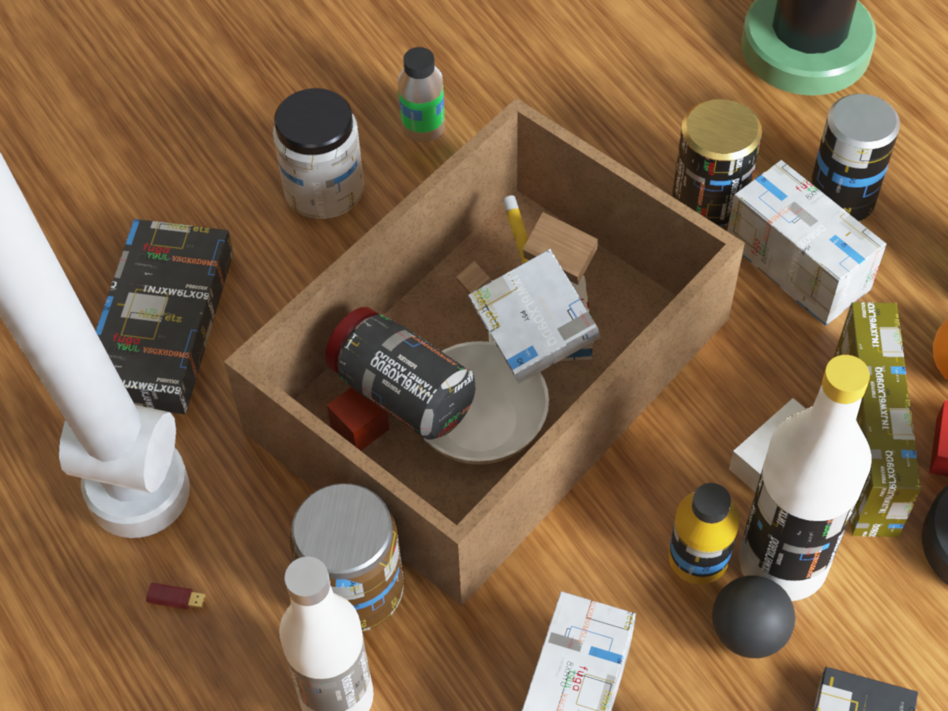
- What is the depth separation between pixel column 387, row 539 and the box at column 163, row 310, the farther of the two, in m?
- The depth gap between pixel column 387, row 539 and the farther box at column 163, row 310 is 0.22 meters.
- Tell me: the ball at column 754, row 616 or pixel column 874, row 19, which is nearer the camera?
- In the depth comparison of the ball at column 754, row 616 and pixel column 874, row 19, the closer one is the ball at column 754, row 616.
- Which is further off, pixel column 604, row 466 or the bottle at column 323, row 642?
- Comparing how far pixel column 604, row 466 and the bottle at column 323, row 642 are from the camera, the farther is pixel column 604, row 466.
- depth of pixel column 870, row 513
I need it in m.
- Pixel column 870, row 513 lies at roughly 1.32 meters from the camera.
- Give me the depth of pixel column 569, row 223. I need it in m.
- The range from the camera to pixel column 569, row 223 is 1.54 meters.
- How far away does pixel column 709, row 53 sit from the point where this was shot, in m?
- Pixel column 709, row 53 appears at a camera distance of 1.66 meters.
